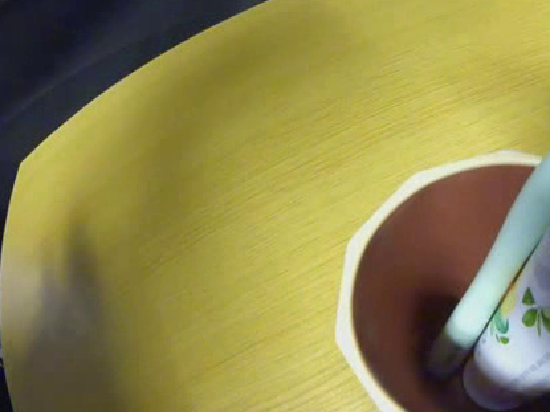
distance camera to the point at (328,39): 351 millimetres.
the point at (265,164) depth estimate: 278 millimetres.
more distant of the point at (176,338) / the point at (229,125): The point at (229,125).
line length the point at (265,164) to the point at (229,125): 68 millimetres.
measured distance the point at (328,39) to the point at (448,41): 109 millimetres.
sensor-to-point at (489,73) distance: 246 millimetres.
